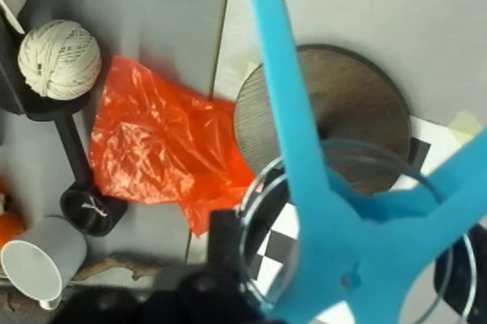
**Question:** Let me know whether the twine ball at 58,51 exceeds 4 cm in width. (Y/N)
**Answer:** Y

